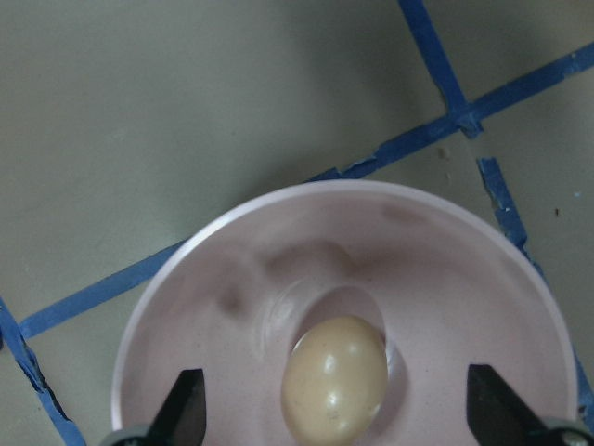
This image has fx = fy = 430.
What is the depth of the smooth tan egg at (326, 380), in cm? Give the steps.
Actual span ~ 4.4 cm
Opposite edges: (282, 380), (387, 380)
Span in the image = 387 - 282 = 105 px
Distance = focal length * actual span / span in the image = 430 * 4.4 / 105 = 18.0 cm
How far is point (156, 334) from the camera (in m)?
0.148
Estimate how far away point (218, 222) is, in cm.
13.5
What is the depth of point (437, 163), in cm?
19.6
